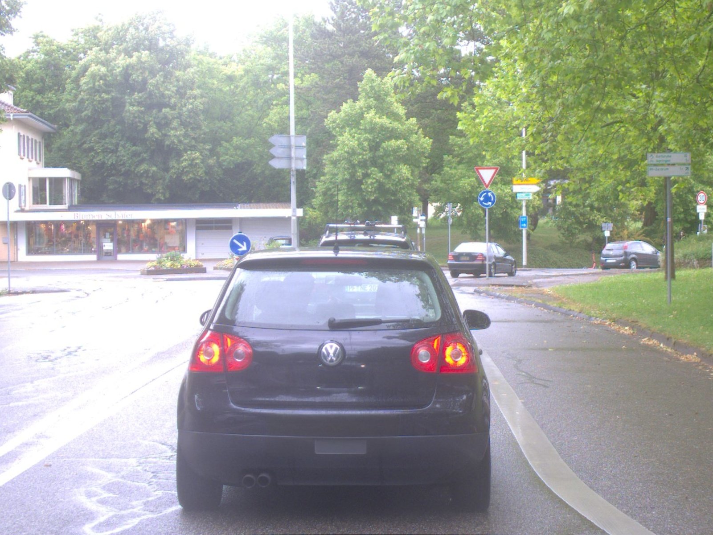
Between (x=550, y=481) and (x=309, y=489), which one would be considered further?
(x=550, y=481)

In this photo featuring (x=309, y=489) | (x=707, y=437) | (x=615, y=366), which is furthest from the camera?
(x=615, y=366)

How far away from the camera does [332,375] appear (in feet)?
25.5

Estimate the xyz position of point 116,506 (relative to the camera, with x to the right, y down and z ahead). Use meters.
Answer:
(-1.38, 1.37, 8.83)

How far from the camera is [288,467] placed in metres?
7.76

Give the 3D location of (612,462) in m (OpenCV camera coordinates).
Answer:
(1.80, 1.37, 10.75)

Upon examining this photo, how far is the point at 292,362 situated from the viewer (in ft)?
25.6

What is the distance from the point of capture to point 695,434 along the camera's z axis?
12412 millimetres

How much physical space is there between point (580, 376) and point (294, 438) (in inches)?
418

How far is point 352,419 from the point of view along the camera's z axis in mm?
7712

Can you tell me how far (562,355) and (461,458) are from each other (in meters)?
12.9

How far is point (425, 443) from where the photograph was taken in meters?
7.63

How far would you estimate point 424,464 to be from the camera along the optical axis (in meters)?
7.71

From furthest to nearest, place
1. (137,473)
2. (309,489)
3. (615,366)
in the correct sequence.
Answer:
(615,366) → (137,473) → (309,489)

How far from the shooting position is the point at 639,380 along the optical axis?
17.2m

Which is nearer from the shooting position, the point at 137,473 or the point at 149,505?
the point at 149,505

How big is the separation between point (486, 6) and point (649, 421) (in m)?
13.4

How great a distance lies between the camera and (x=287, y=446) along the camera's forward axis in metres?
7.66

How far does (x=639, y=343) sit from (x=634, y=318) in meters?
4.34

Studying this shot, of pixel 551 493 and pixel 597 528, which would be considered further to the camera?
pixel 551 493

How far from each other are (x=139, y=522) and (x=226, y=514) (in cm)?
48

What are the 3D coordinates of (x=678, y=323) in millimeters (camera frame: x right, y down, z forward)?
(5168, 893, 24522)

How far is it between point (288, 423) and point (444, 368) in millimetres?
852
